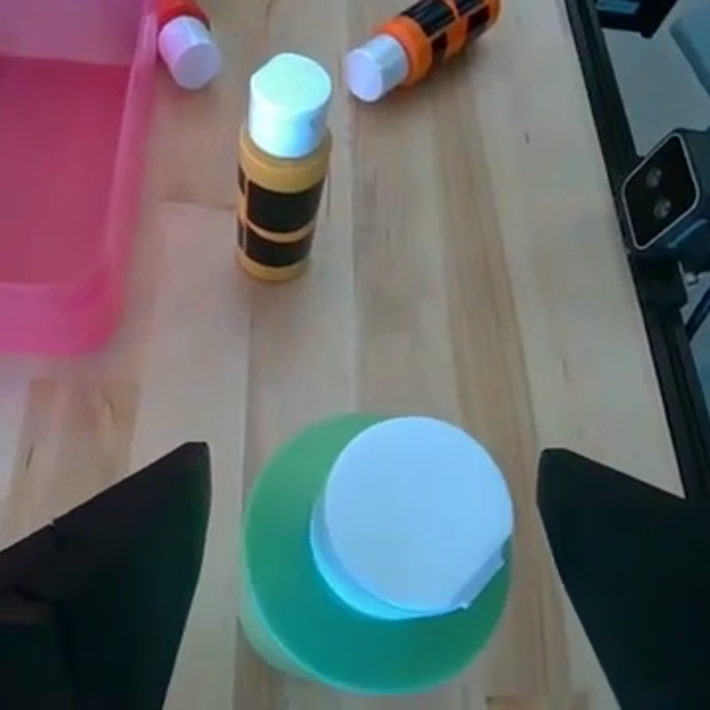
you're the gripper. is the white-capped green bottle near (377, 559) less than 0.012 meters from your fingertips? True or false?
False
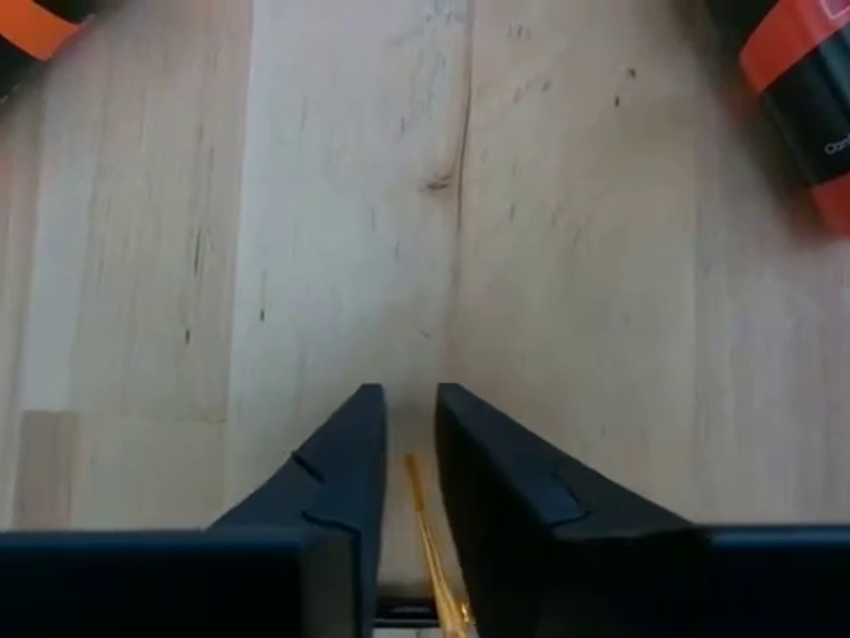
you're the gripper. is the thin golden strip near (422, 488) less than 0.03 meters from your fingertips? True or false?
True
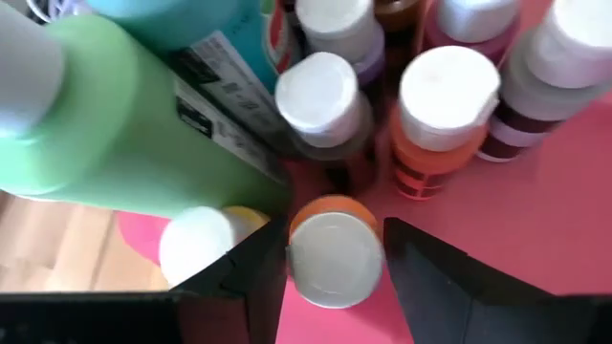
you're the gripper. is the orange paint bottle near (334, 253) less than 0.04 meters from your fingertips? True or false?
True
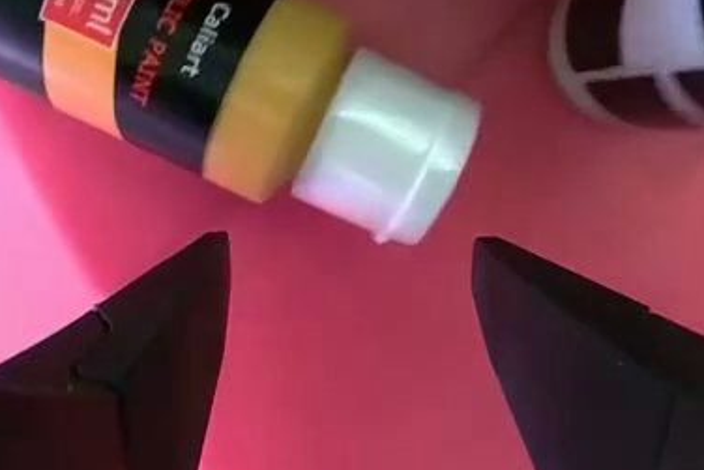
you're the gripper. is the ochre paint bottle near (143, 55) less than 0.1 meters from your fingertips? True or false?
True
